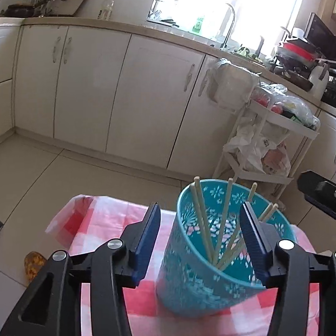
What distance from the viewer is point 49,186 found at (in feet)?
2.84

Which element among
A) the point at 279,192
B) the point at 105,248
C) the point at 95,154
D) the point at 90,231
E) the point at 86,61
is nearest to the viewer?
the point at 105,248

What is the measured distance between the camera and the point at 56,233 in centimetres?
36.3

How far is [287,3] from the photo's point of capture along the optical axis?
3.187 ft

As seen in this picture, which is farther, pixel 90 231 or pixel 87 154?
pixel 87 154

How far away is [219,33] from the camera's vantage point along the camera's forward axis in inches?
46.54

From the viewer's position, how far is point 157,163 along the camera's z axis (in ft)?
3.76

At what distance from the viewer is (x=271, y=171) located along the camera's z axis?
0.91 meters

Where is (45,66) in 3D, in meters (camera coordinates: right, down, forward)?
(-0.716, -0.539, 0.833)

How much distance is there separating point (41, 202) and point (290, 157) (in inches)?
51.44

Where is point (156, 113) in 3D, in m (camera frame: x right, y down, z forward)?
(-0.060, -0.277, 0.976)

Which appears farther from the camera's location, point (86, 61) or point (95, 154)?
point (95, 154)

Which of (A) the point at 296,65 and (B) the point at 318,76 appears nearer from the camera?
(B) the point at 318,76

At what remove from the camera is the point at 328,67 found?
0.80 metres

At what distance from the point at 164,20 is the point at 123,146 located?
0.98m

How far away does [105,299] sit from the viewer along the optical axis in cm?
5.2

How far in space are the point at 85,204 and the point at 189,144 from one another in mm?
755

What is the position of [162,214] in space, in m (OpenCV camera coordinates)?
(-0.013, 0.089, 0.367)

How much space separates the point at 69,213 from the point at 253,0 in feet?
5.88

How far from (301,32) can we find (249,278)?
1.53 metres

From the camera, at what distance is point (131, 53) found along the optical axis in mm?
813

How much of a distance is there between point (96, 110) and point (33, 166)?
48.9cm

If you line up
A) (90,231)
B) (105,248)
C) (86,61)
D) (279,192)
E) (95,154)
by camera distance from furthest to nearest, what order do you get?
(95,154) > (279,192) > (86,61) > (90,231) > (105,248)
